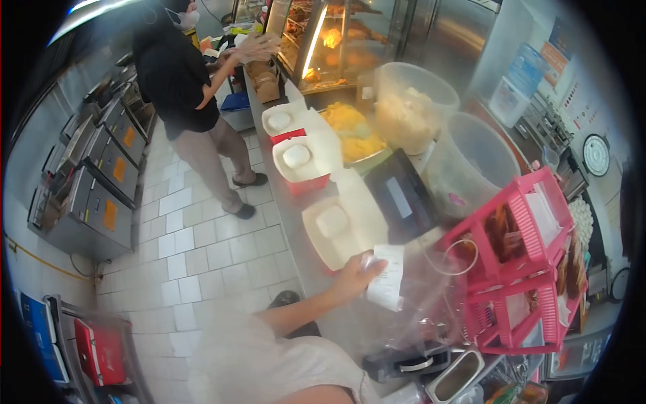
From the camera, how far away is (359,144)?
63.5cm

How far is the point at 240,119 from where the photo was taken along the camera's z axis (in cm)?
186.5

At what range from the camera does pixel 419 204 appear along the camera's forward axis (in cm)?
50.0

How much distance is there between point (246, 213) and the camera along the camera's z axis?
1.434 meters

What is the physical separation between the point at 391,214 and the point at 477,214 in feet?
0.813

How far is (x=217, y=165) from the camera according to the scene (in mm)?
948

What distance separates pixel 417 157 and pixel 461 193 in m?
0.219

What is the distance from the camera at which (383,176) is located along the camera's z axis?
59.2cm

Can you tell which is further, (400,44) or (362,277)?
(400,44)

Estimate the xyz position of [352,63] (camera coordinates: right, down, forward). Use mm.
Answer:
(129, -562, 651)

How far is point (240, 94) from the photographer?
1843 millimetres

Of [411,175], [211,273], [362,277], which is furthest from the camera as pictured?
[211,273]

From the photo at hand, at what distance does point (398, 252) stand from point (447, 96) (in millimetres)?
656

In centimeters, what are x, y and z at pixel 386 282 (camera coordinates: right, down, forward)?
(11.8, 13.0, 33.5)

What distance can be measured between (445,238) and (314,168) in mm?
447

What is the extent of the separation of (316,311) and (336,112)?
0.623 m

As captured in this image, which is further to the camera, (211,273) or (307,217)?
(211,273)

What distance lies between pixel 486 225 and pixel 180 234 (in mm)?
1764

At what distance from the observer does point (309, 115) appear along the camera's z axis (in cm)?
59.6

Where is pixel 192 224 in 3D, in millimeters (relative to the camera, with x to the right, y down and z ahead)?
(-988, 124, 1402)

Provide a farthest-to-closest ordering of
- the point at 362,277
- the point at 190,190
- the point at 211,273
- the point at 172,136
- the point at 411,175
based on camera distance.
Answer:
the point at 190,190, the point at 211,273, the point at 172,136, the point at 411,175, the point at 362,277

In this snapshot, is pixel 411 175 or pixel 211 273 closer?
pixel 411 175

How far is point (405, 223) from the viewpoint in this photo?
1.714 feet
